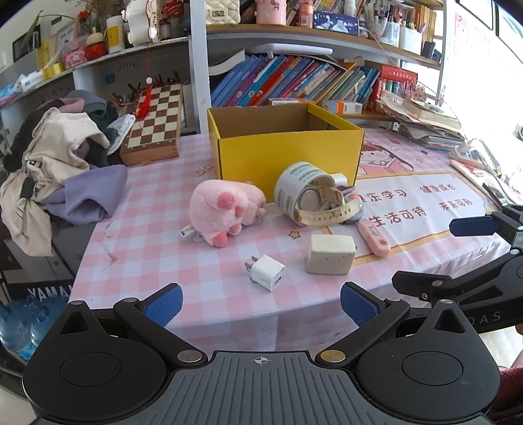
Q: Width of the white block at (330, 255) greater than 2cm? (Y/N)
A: Y.
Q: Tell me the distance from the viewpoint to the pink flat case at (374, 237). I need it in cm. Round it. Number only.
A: 31
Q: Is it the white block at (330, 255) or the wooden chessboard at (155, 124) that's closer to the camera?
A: white block
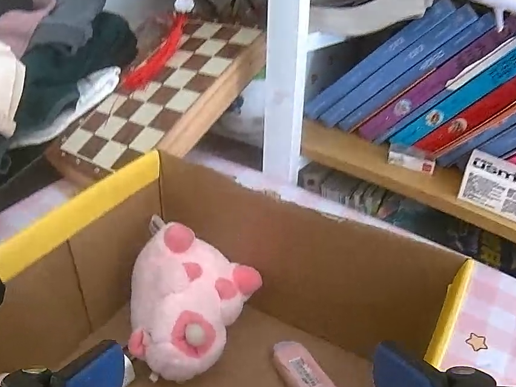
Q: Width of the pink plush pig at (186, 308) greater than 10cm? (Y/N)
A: N.
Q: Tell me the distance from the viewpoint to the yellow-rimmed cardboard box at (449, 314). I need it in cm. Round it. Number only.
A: 21
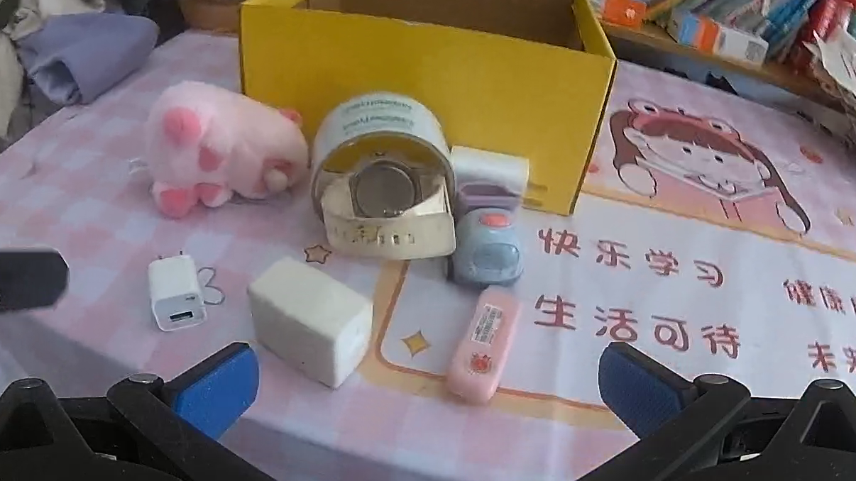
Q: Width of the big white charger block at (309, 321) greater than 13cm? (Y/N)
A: N.
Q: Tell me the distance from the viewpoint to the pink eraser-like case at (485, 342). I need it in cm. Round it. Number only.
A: 25
